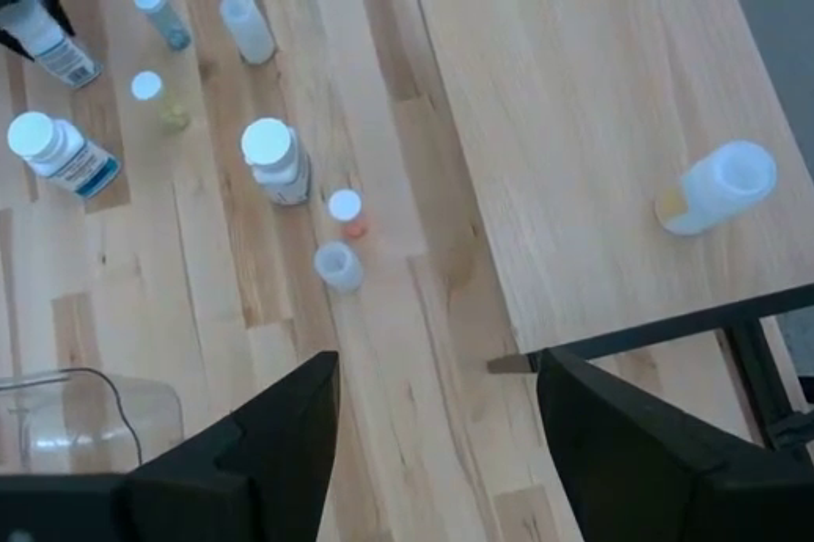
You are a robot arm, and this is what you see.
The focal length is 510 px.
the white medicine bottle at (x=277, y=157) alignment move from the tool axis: Left 99 millimeters / up 9 millimeters.
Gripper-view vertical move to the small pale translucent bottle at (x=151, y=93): Up.
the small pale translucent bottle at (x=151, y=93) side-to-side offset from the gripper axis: Left 217 millimeters.
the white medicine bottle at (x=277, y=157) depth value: 396 millimeters.
